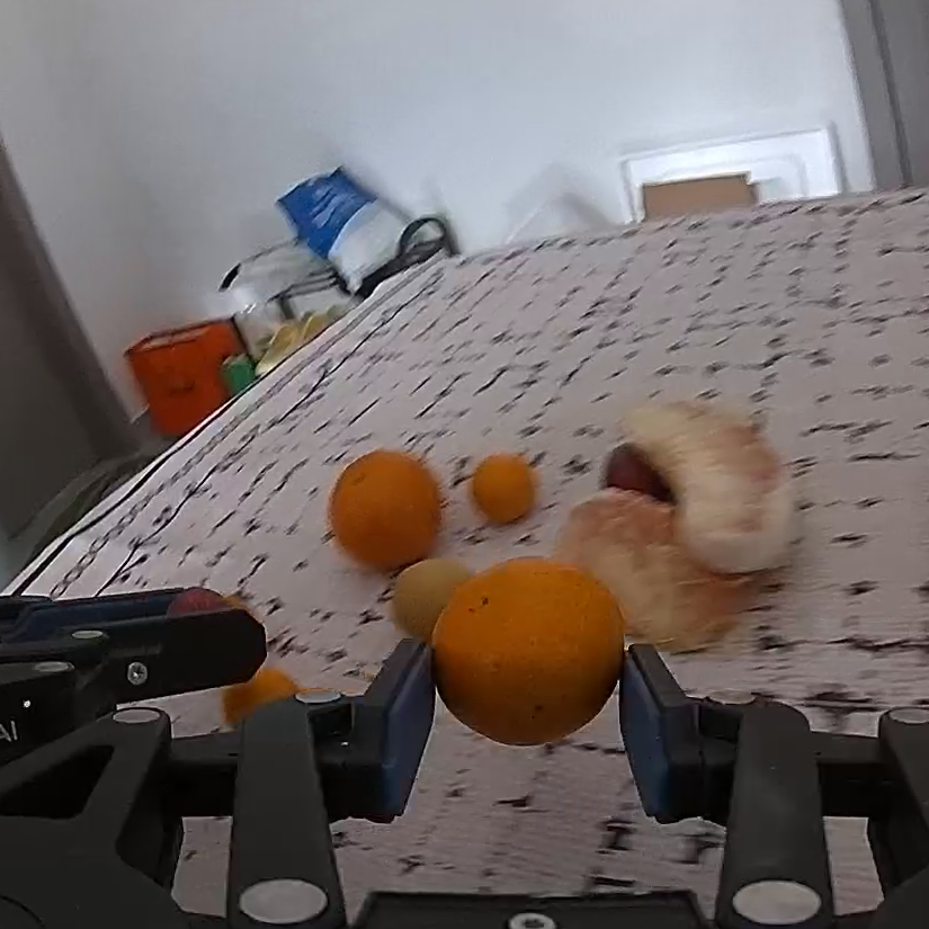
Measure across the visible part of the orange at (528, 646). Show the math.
Real span ≈ 3.3 cm
Endpoints: (528, 559), (528, 744)
Apparent span = 744 − 559 = 185 px
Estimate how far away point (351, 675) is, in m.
0.250
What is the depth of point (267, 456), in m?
0.401
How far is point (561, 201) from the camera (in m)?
1.802
